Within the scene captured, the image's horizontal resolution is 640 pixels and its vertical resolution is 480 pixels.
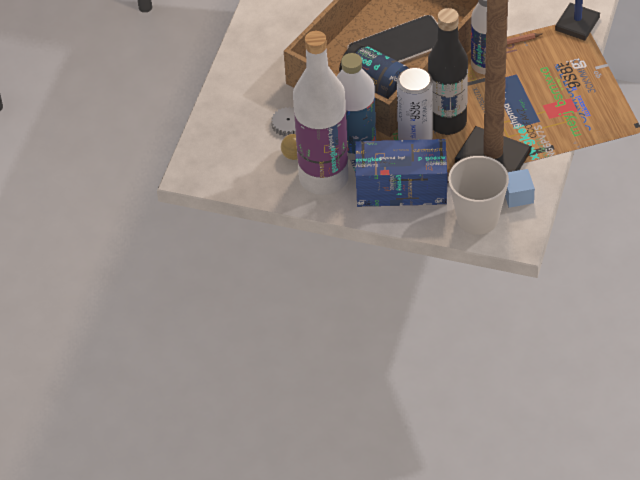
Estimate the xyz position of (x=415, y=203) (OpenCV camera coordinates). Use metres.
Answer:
(0.143, -0.055, 3.402)

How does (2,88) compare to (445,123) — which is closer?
(445,123)

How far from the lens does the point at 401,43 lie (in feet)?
11.818

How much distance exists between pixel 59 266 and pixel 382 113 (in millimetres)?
918

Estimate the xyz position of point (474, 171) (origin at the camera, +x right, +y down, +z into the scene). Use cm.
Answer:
(22.9, -10.1, 335.8)

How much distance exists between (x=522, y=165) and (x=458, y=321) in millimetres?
638

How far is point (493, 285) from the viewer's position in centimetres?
407.3

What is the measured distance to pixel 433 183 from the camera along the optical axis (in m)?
3.366

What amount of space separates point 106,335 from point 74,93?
1.951 ft

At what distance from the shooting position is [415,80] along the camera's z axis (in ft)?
11.103

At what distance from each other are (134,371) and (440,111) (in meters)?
0.851

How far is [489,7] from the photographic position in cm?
319.3

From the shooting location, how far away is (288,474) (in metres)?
3.838

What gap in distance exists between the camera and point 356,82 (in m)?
3.354

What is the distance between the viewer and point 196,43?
4.479m

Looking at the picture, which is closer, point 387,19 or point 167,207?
point 387,19

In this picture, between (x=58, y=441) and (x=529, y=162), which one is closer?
(x=529, y=162)
